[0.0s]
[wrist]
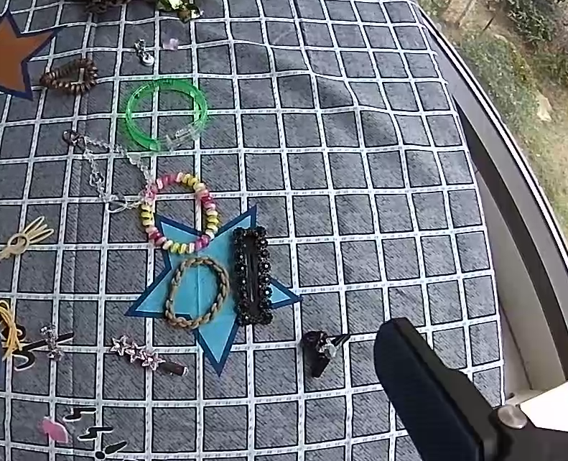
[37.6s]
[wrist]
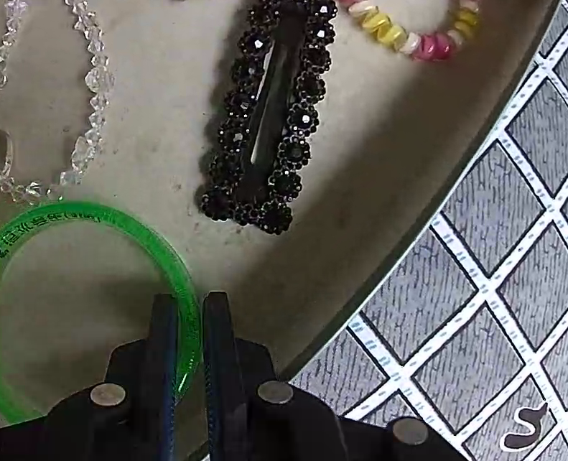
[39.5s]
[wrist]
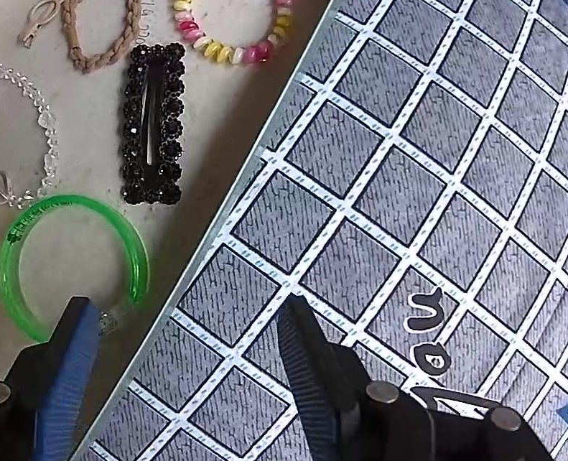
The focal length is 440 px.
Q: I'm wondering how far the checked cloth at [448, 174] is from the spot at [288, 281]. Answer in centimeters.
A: 9.8 centimeters
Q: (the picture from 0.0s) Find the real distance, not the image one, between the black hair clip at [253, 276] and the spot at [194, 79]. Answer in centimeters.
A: 20.7 centimeters
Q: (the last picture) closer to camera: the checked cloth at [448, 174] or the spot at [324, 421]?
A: the spot at [324, 421]
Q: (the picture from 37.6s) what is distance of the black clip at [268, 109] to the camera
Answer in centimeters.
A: 12.9 centimeters
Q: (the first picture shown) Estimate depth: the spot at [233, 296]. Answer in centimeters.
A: 35.8 centimeters
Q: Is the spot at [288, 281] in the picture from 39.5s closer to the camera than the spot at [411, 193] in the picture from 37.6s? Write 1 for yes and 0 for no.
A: 0
